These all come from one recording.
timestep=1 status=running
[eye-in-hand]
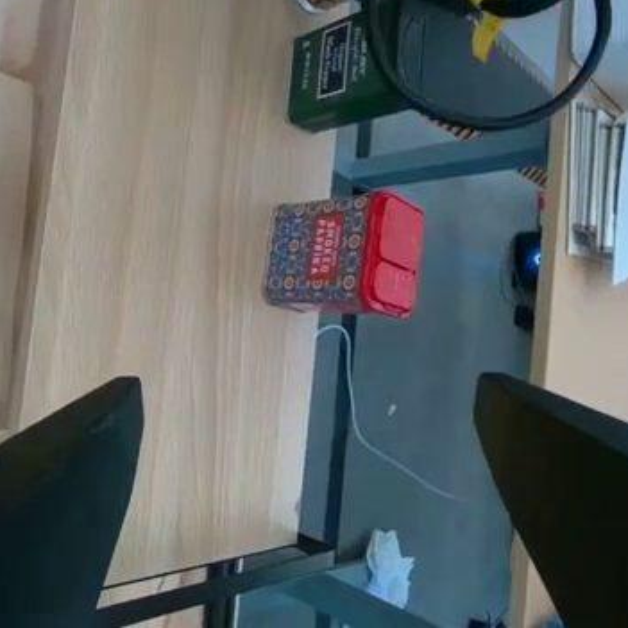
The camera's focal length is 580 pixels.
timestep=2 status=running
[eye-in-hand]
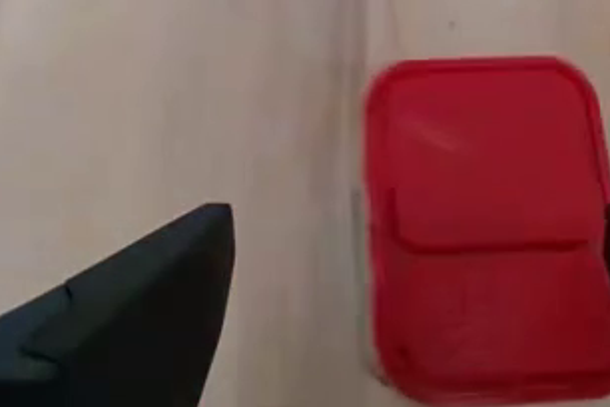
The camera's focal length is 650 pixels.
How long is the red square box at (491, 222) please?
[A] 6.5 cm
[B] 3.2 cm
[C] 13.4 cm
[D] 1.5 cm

A

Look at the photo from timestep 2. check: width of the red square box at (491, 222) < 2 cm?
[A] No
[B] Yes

A

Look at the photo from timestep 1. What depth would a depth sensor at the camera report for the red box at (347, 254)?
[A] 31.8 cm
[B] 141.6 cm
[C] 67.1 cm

A

